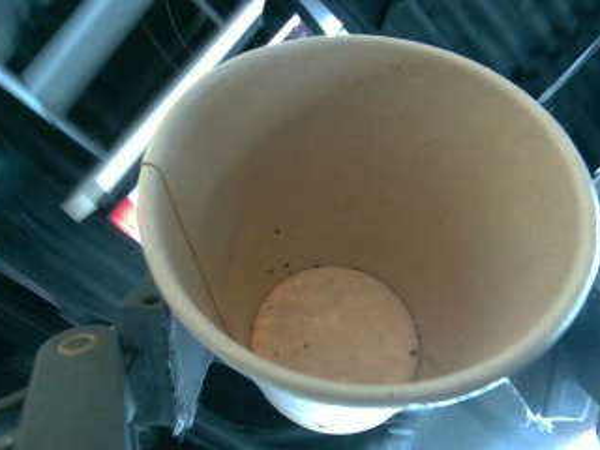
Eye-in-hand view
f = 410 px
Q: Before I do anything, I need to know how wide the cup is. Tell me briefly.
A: It's about 6.9cm across.
